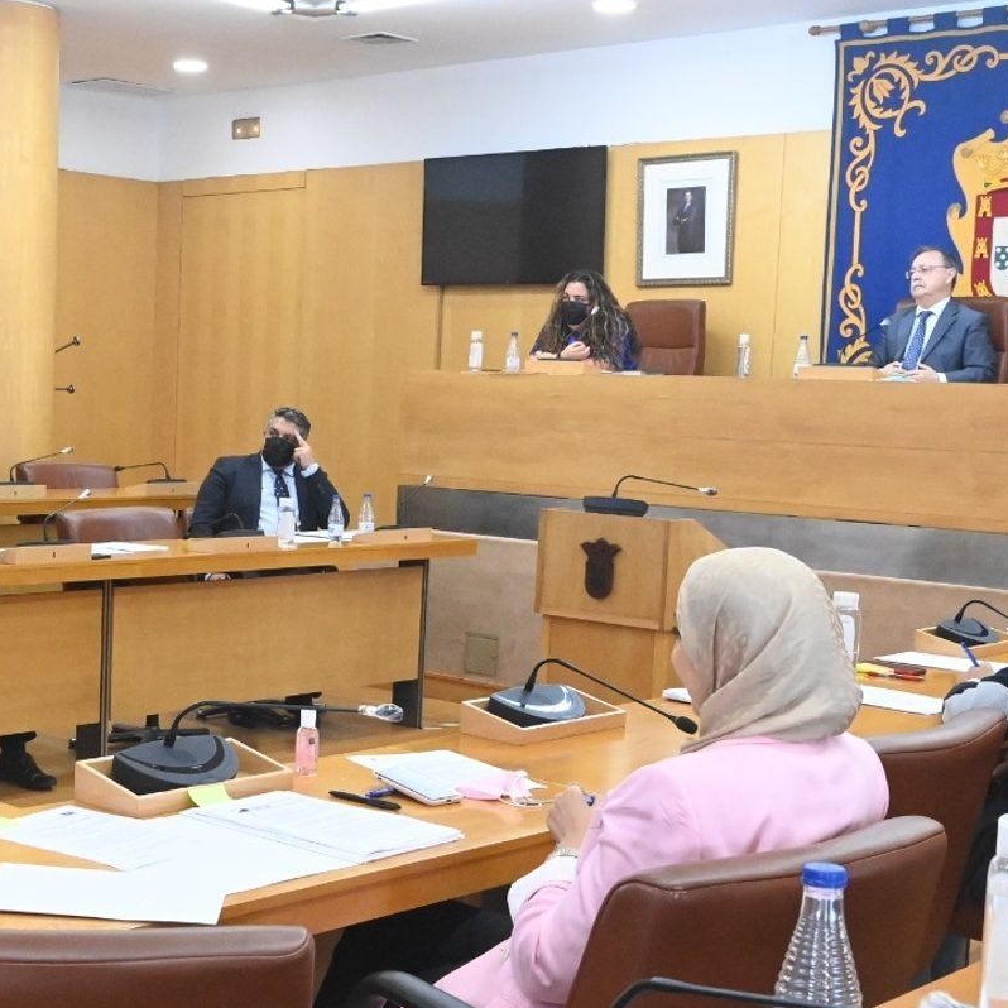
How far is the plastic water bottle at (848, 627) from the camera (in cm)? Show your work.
Opposite edges: (839, 591), (853, 665)
Real size: about 18.4 cm
Apparent size = sqrt((853 - 839)^2 + (665 - 591)^2) = 75 px
Focal length: about 1740 px
Distance from the camera = focal length * real size / apparent size = 1740 * 18.4 / 75 = 426.9 cm
